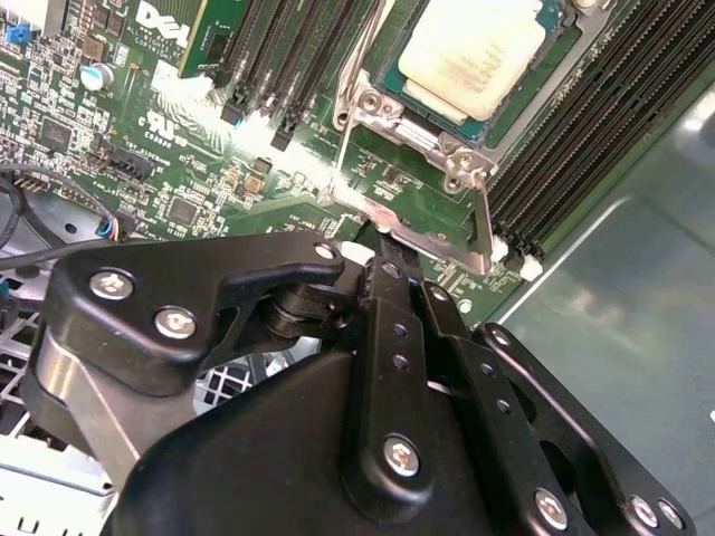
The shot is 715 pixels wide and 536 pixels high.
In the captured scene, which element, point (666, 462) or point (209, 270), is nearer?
point (209, 270)

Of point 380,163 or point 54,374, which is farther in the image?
point 380,163

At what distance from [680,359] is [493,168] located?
98mm

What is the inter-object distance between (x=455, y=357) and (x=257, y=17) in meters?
0.138

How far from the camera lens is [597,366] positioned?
16.8 centimetres

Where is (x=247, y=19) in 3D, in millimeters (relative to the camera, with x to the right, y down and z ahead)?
(-39, -88, 157)

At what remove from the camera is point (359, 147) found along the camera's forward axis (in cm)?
18.8

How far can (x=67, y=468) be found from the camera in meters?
0.181

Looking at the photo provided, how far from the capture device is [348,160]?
0.191 meters

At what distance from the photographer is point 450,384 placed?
0.094 metres

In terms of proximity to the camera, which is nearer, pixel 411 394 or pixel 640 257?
pixel 411 394

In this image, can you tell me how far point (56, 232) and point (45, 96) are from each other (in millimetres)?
74

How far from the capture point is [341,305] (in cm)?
11.7

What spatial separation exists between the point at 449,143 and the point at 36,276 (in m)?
0.225

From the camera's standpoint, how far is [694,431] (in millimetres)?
129

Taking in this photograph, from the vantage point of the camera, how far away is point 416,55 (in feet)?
0.526

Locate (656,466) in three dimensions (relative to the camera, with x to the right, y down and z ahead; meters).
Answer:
(0.092, 0.061, 0.134)

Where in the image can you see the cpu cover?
[436,241]
